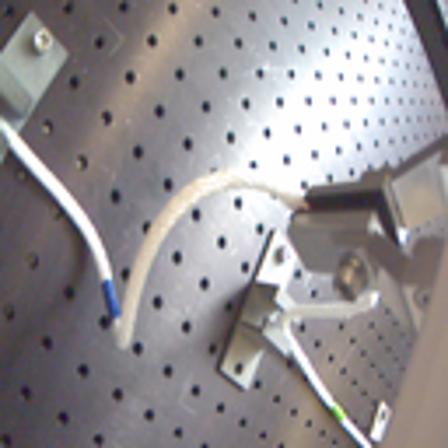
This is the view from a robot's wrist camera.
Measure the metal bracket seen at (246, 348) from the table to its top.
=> approximately 0.029 m
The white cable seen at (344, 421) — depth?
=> approximately 0.334 m
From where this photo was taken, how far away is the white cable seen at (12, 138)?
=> approximately 0.167 m
